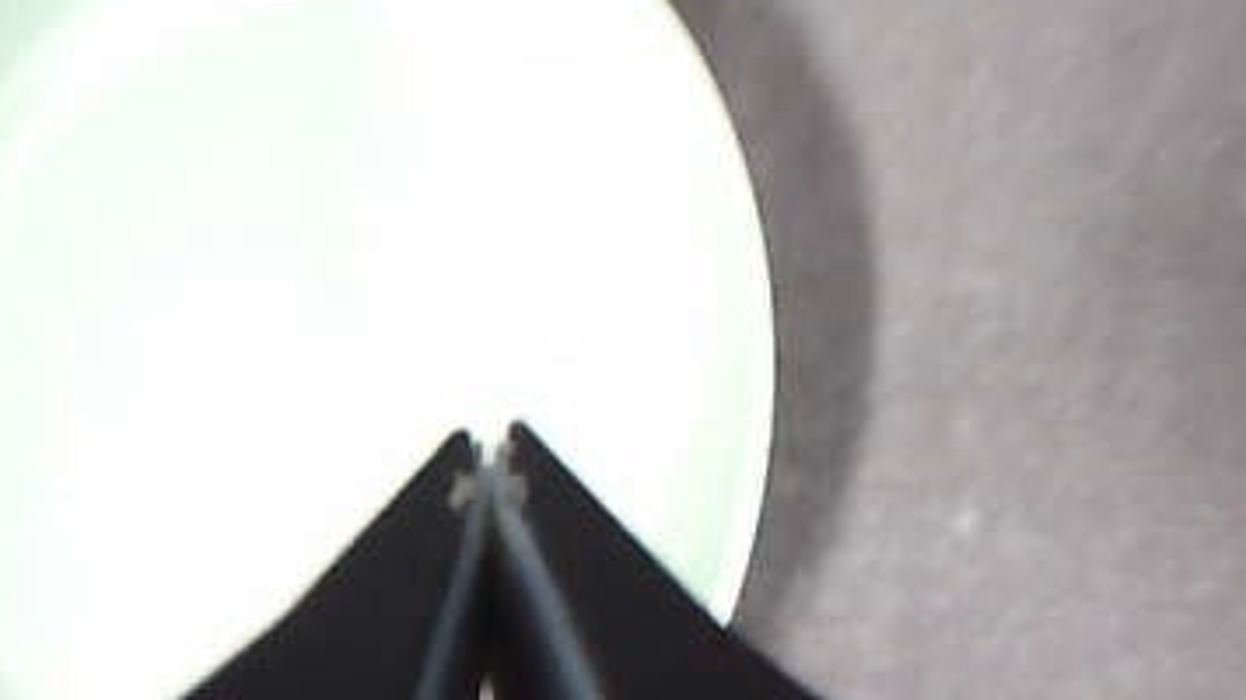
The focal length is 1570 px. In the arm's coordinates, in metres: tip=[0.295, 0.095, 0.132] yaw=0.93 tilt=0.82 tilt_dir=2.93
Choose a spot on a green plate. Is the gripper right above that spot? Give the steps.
Green plate: at (253, 274)
Where the gripper would land: (809, 591)
Offset right in the picture ≈ -0.099 m
Offset up in the picture ≈ 0.059 m
Picture right, in the arm's axes = (cos(yaw), sin(yaw)) = (cos(0.93), sin(0.93)) = (0.598, 0.802)
Picture up, in the arm's axes = (-sin(yaw), cos(yaw)) = (-0.802, 0.598)
Move = offset right × picture right + offset up × picture up = -0.099 × (0.598, 0.802) + 0.059 × (-0.802, 0.598) = (-0.107, -0.044) m
Target = tip + move = (0.295, 0.095) + (-0.107, -0.044) = (0.188, 0.051) m
Distance to move = √((-0.107)² + (-0.044)²) = 0.116 m
Lined up (within 0.02 m)? 0.116 ≥ 0.02, so no
